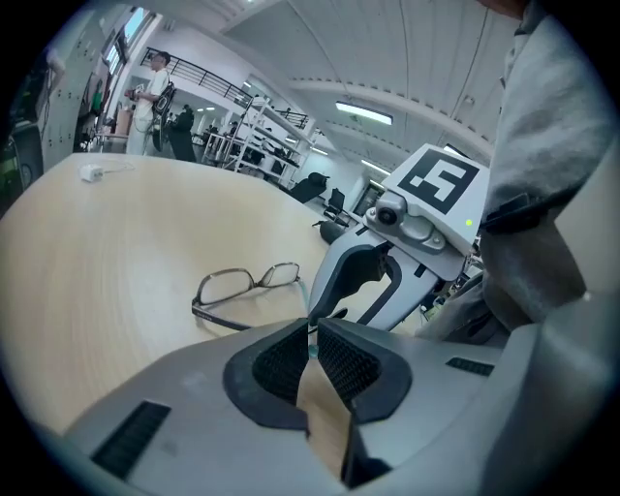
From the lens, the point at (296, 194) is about 172.9 cm away.
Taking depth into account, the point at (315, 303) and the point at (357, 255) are 6.3 cm apart.
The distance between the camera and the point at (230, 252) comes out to 20.5 cm.
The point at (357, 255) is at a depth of 14.2 cm.
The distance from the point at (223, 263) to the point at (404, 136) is 415.9 cm.
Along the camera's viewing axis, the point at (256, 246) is 25.6 cm out.
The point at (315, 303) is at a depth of 13.0 cm.
